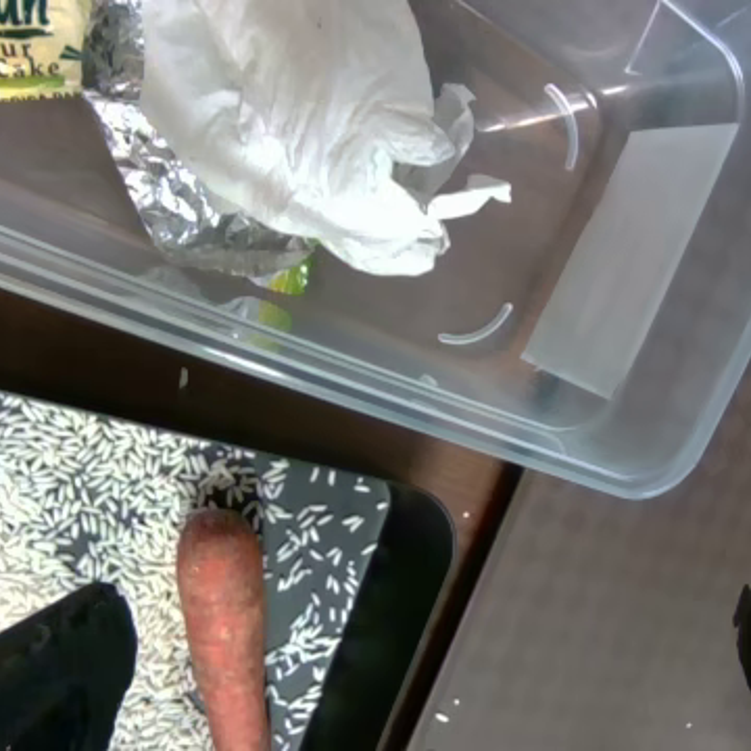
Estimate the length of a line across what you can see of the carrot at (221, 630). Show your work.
True span ≈ 2.4 cm
Opposite edges: (186, 632), (263, 628)
Span in pixels = √((263 - 186)² + (632 - 628)²) = 77 px
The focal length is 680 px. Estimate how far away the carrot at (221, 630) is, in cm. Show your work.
Distance = focal length · true span / span in pixels = 680 · 2.4 / 77 = 21.2 cm
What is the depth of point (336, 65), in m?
0.151
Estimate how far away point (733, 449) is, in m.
0.314
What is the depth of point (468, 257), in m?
0.248
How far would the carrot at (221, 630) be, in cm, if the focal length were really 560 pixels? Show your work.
Distance = focal length · true span / span in pixels = 560 · 2.4 / 77 = 17.5 cm
